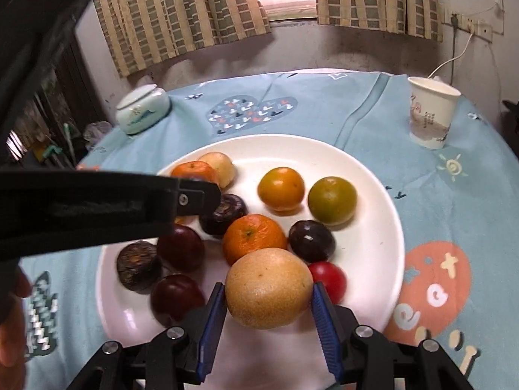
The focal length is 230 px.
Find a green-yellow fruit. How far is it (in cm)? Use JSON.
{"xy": [332, 200], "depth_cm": 16.6}
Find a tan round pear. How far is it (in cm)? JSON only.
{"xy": [269, 288], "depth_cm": 10.4}
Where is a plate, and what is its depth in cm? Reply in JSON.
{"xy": [255, 379], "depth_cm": 12.2}
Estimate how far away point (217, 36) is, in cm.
65.2
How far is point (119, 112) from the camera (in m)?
0.40
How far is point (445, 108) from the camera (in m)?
0.18
